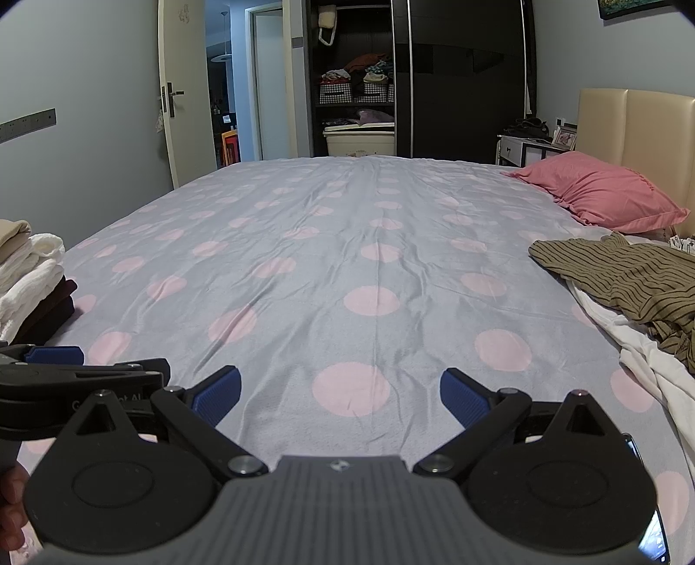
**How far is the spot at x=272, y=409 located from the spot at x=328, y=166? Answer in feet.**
4

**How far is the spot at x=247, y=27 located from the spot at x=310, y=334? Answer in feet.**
13

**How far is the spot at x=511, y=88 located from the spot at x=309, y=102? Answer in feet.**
5

